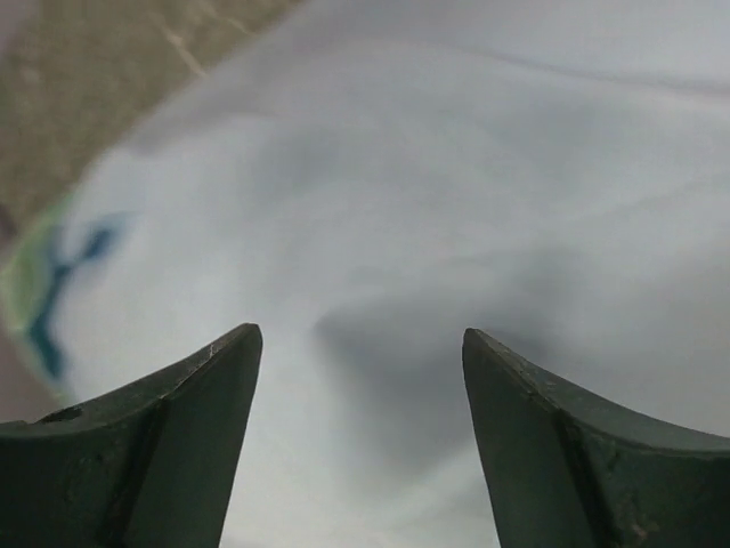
Q1. How much greater is the camera distance to pixel (76,156) than to pixel (582,123)? Answer in a sentence.
A1. The front-to-back separation from pixel (582,123) back to pixel (76,156) is 0.163 m.

Q2. ok so pixel (453,54) and pixel (62,127), which one is further away from the camera in this shot
Answer in a sentence.
A2. As for pixel (453,54) and pixel (62,127), the farther away is pixel (62,127).

Q3. Which is nearest the camera out of pixel (257,46) and pixel (64,51)? Answer in a sentence.
A3. Looking at pixel (257,46) and pixel (64,51), what sits nearer the lens is pixel (257,46).

Q4. What's the 3D distance pixel (139,73) to pixel (76,156)? Answer in a sentence.
A4. The vector from pixel (139,73) to pixel (76,156) has a length of 0.111 m.

Q5. How much distance separates the camera from pixel (139,73)? Answer in a sentence.
A5. Looking through the camera, pixel (139,73) is about 0.407 m away.

